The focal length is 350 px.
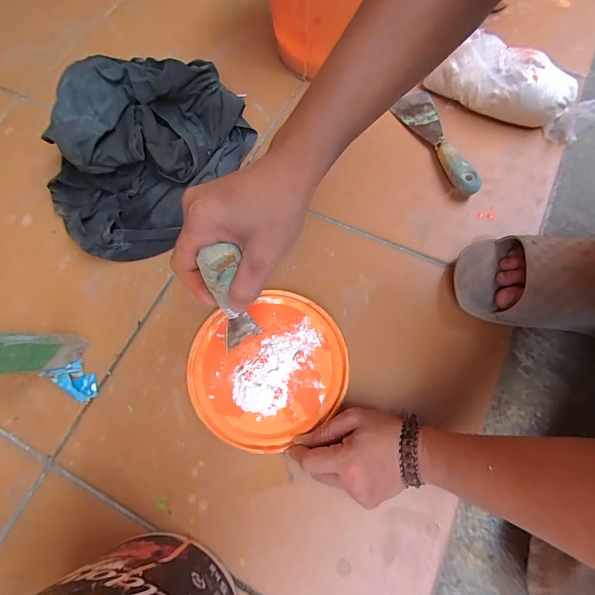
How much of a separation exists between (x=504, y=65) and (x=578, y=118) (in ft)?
0.407

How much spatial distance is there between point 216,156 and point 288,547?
0.475m

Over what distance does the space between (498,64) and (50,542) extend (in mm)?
790

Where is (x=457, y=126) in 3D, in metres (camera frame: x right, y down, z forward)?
(0.235, -0.252, 0.519)

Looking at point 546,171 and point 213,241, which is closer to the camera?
point 213,241

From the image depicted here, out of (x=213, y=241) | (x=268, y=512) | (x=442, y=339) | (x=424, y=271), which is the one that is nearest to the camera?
(x=213, y=241)

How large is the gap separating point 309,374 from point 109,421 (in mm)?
227

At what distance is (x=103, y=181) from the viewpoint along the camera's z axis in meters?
0.476

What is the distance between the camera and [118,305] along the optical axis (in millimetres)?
436

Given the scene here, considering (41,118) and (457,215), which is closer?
(457,215)

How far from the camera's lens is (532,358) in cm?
40.5

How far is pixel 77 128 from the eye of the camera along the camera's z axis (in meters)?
0.438

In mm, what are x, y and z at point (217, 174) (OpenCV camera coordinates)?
(-113, -174, 497)

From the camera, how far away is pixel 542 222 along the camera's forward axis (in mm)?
462

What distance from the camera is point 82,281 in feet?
1.464

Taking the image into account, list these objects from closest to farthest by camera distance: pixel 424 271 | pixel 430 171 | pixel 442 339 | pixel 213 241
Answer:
1. pixel 213 241
2. pixel 442 339
3. pixel 424 271
4. pixel 430 171

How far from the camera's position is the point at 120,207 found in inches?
18.44

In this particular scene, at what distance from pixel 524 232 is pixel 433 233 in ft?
0.387

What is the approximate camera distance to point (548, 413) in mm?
390

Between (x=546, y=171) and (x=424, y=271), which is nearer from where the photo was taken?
(x=424, y=271)

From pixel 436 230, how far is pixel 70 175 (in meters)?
0.494

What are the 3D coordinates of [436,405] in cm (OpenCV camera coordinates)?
(14.8, 11.5, 37.5)

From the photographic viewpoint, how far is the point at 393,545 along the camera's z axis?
1.107 feet
